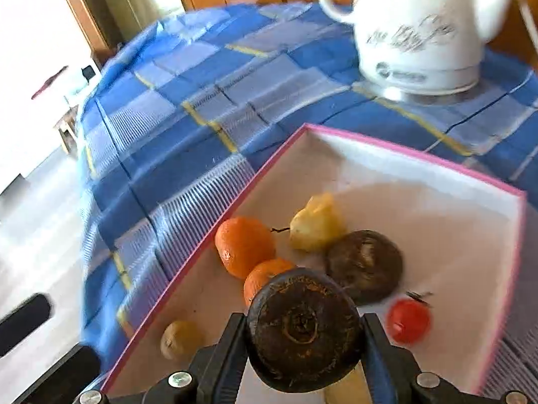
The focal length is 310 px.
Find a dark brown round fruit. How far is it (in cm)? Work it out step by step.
Pixel: (305, 339)
Opposite edges: (248, 346), (358, 313)
Apparent size = sqrt((358 - 248)^2 + (346 - 313)^2) = 115 px
Real size ≈ 4.1 cm
Depth = focal length * real size / apparent size = 310 * 4.1 / 115 = 11.1 cm
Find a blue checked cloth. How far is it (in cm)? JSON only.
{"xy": [187, 112], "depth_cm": 35.1}
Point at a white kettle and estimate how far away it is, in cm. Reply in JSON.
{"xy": [423, 23], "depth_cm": 22.3}
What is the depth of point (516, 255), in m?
0.16
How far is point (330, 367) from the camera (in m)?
0.10
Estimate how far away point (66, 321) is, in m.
0.87
